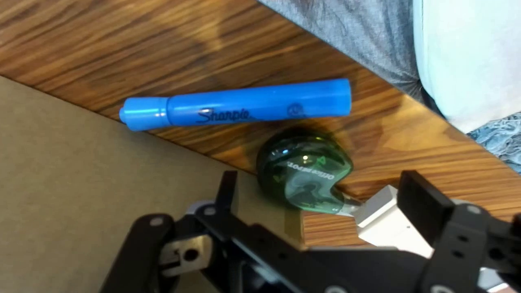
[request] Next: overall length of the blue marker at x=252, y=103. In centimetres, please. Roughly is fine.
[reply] approximately 12 cm
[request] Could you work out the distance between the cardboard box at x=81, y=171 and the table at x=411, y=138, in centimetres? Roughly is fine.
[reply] approximately 17 cm
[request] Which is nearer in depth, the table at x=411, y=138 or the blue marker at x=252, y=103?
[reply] the blue marker
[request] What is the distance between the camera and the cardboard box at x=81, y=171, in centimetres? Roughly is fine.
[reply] approximately 14 cm
